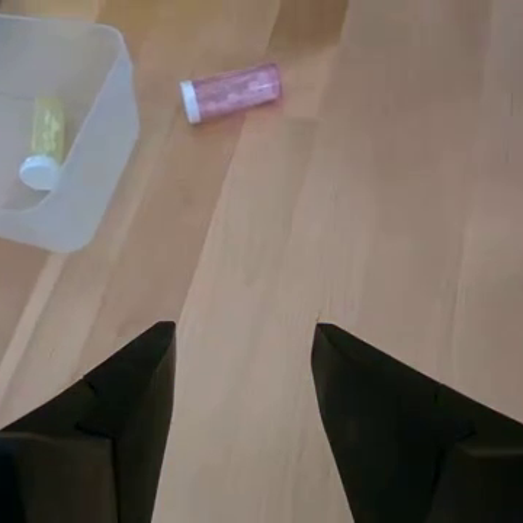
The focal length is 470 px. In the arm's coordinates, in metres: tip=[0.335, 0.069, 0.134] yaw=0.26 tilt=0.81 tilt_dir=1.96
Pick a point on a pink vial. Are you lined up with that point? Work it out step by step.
Pink vial: at (233, 92)
Going straight down, the gripper lands at: (264, 429)
Gap right in the image ≈ -0.007 m
Gap up in the image ≈ 0.202 m
Image right, in the arm's axes = (cos(yaw), sin(yaw)) = (cos(0.26), sin(0.26)) = (0.966, 0.257)
Image up, in the arm's axes = (-sin(yaw), cos(yaw)) = (-0.257, 0.966)
Move = gap right × image right + gap up × image up = -0.007 × (0.966, 0.257) + 0.202 × (-0.257, 0.966) = (-0.059, 0.193) m
Goal = tip + move = (0.335, 0.069) + (-0.059, 0.193) = (0.276, 0.262) m
Length of the move = √((-0.059)² + 0.193²) = 0.202 m
Lined up (within 0.02 m)? 0.202 ≥ 0.02, so no
